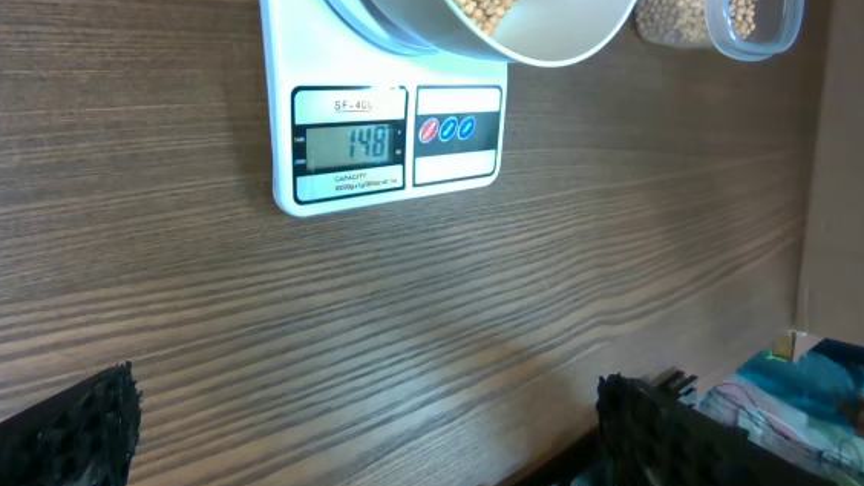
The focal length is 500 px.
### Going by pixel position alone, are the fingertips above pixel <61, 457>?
Yes.

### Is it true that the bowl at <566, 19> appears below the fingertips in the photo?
No.

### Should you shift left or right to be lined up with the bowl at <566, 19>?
For the bowl at <566, 19>, it's right.

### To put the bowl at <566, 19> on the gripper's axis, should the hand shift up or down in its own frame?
Move up.

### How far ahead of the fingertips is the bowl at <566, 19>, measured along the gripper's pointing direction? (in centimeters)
About 18.4 centimeters.

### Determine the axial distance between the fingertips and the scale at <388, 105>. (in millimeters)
I'd say 183 millimeters.

